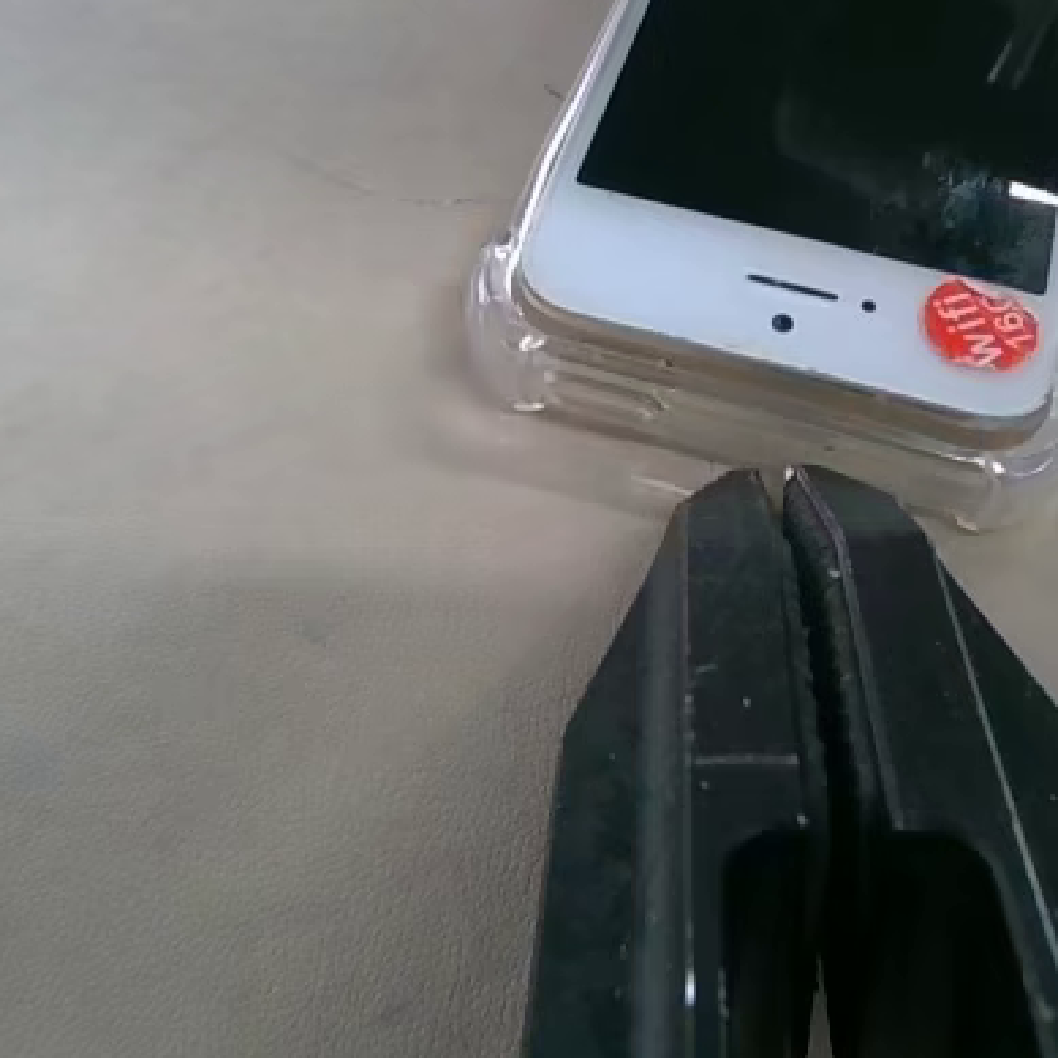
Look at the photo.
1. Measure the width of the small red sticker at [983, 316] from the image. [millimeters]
Approximately 12 mm.
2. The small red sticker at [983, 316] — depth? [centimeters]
Its depth is about 10.6 cm.
